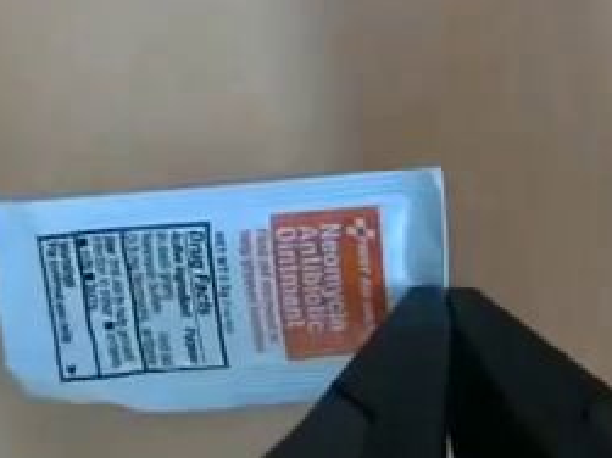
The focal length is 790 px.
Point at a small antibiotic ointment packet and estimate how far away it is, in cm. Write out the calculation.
Position in the image: (193, 300)
Opposite edges: (213, 188), (231, 409)
Span in pixels = √((231 − 213)² + (409 − 188)²) = 222 px
Actual span ≈ 3.2 cm
Distance from the camera = focal length × actual span / span in pixels = 790 × 3.2 / 222 = 11.4 cm
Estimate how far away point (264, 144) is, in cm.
11.2
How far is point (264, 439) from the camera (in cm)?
11.7
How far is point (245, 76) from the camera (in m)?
0.111
